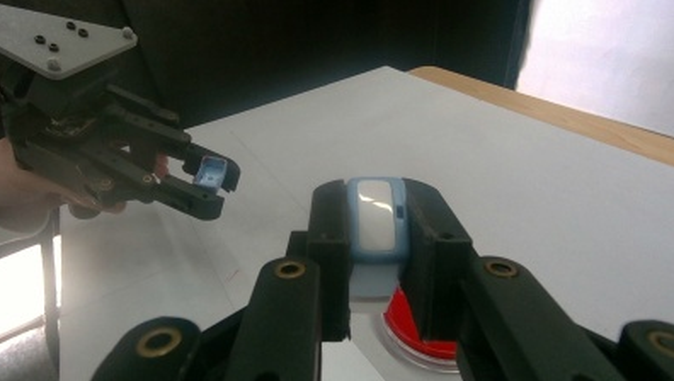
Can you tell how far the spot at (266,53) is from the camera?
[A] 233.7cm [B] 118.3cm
B
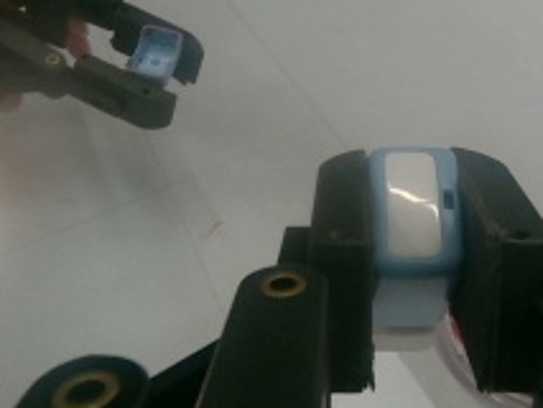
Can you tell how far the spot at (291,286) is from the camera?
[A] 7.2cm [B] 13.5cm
A
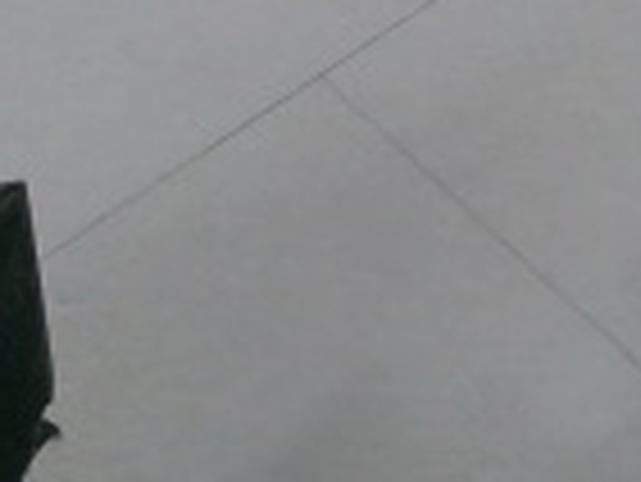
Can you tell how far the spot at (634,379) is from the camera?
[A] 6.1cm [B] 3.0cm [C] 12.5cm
C
